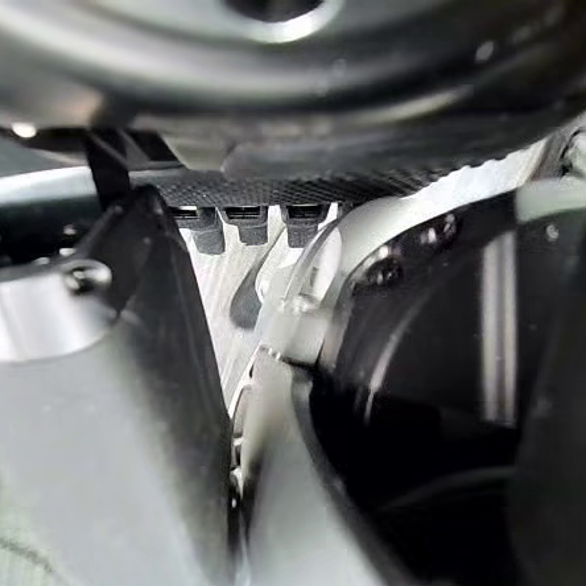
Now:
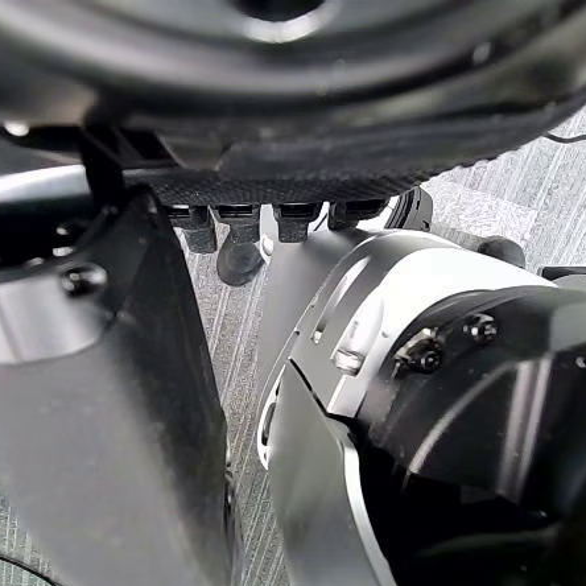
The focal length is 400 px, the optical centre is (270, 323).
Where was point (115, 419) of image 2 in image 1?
on the gripper
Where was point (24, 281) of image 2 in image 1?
on the gripper
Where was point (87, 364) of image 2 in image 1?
on the gripper
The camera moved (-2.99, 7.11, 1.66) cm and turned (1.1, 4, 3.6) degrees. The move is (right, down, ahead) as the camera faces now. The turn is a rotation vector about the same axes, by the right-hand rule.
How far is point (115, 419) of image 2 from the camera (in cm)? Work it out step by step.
Same point in image 1: it moves with the camera, so can't triangulate
Estimated depth ≈ 5.3 cm
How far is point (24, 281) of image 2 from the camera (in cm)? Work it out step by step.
Same point in image 1: it moves with the camera, so can't triangulate
Estimated depth ≈ 4.3 cm
